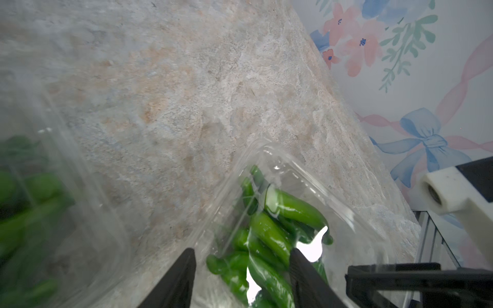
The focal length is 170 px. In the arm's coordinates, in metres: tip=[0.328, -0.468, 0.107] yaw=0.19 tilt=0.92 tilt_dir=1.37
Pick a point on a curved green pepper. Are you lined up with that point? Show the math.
Curved green pepper: pixel (266, 276)
Going straight down, the gripper lands at: (205, 243)
Offset right in the picture ≈ 0.043 m
Offset up in the picture ≈ -0.022 m
Picture right, in the arm's axes = (cos(yaw), sin(yaw)) = (cos(0.19), sin(0.19)) = (0.982, 0.189)
Picture up, in the arm's axes = (-sin(yaw), cos(yaw)) = (-0.189, 0.982)
Move = offset right · picture right + offset up · picture up = 0.043 · (0.982, 0.189) + (-0.022) · (-0.189, 0.982) = (0.046, -0.013) m
Target = tip + move = (0.328, -0.468) + (0.046, -0.013) = (0.374, -0.481) m
Distance to move = √(0.046² + (-0.013)²) = 0.048 m
Lined up (within 0.02 m)? 0.048 ≥ 0.02, so no
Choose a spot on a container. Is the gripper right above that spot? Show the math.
Container: pixel (65, 247)
Going straight down, the gripper lands at: (205, 243)
Offset right in the picture ≈ -0.099 m
Offset up in the picture ≈ 0.002 m
Picture right, in the arm's axes = (cos(yaw), sin(yaw)) = (cos(0.19), sin(0.19)) = (0.982, 0.189)
Picture up, in the arm's axes = (-sin(yaw), cos(yaw)) = (-0.189, 0.982)
Move = offset right · picture right + offset up · picture up = -0.099 · (0.982, 0.189) + 0.002 · (-0.189, 0.982) = (-0.098, -0.017) m
Target = tip + move = (0.328, -0.468) + (-0.098, -0.017) = (0.230, -0.485) m
Distance to move = √((-0.098)² + (-0.017)²) = 0.099 m
Lined up (within 0.02 m)? 0.099 ≥ 0.02, so no
